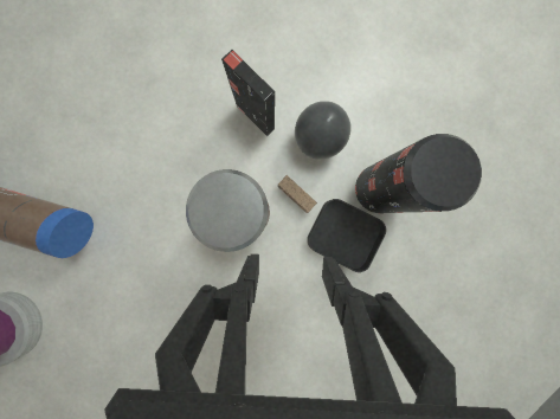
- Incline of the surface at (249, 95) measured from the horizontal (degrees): 89°
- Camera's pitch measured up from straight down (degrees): 3°
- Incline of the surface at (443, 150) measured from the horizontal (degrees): 0°
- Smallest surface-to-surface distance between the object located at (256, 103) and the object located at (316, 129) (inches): 1 inch
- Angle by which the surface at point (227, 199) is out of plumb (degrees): 90°
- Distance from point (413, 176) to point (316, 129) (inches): 4 inches
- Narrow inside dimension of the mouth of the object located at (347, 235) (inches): 3 inches
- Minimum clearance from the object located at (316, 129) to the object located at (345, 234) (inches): 2 inches
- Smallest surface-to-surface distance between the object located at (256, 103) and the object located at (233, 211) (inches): 3 inches
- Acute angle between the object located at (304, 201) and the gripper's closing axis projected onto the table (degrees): 41°
